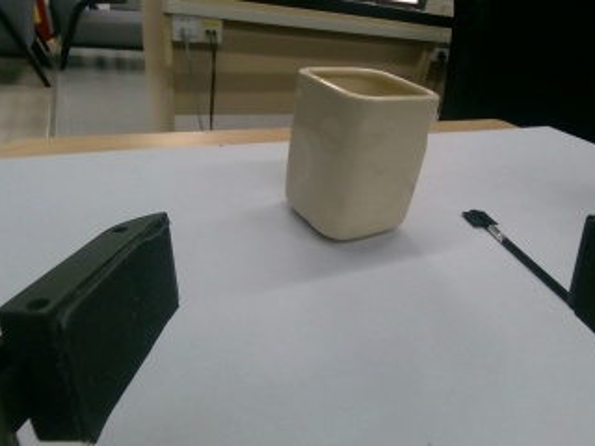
Measure the straight-line distance from the surface at column 469, row 64 to the surface at column 519, row 192.
a. 123 cm
b. 57 cm
c. 84 cm
a
how far away is the surface at column 396, row 194 from the camera in this shot
a. 14 cm
b. 60 cm
c. 7 cm
d. 29 cm
d
Which one is closer up, the surface at column 240, row 21 or the surface at column 504, row 417?
a. the surface at column 240, row 21
b. the surface at column 504, row 417
b
